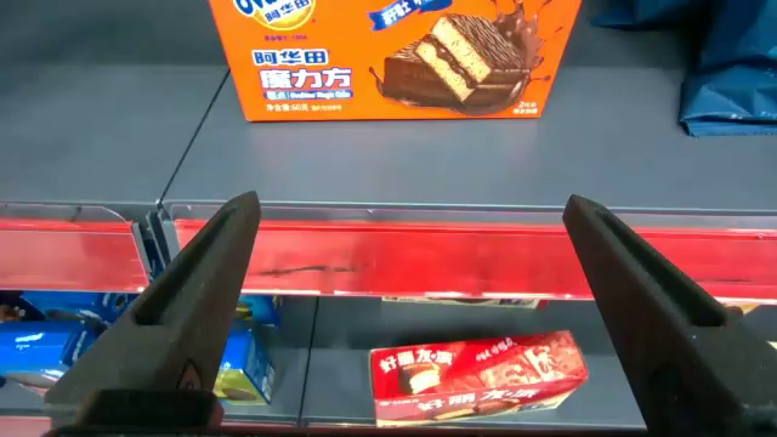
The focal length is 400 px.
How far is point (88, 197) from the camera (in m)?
0.198
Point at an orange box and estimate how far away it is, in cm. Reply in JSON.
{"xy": [366, 60], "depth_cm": 20.7}
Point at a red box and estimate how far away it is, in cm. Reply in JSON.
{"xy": [446, 381], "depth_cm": 43.4}
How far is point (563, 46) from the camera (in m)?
0.204
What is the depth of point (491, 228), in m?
0.189
